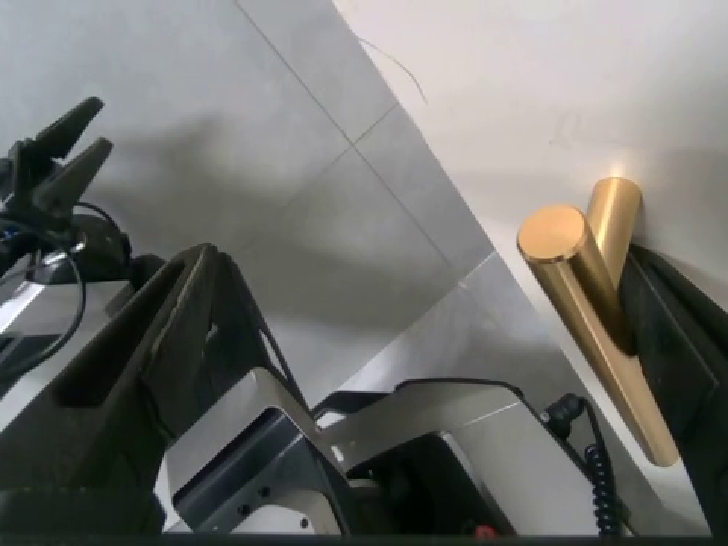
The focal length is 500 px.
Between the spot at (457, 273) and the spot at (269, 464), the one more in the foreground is the spot at (269, 464).
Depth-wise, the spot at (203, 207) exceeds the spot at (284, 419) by 11.4 in.
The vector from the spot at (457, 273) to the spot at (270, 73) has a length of 19.6 in.
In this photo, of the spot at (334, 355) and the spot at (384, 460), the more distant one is the spot at (334, 355).
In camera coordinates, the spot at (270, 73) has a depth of 23.8 in.
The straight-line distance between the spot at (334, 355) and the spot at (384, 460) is 15.6 in.
